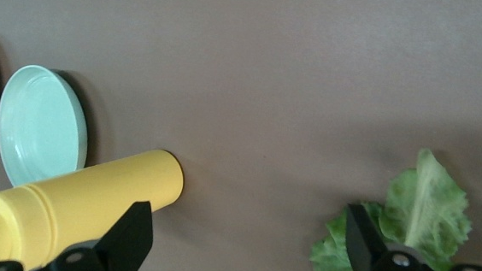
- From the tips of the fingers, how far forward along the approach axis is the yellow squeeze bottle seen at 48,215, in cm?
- Roughly 7.3 cm ahead of the tips.
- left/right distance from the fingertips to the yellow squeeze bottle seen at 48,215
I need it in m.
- 0.154 m to the left or so.
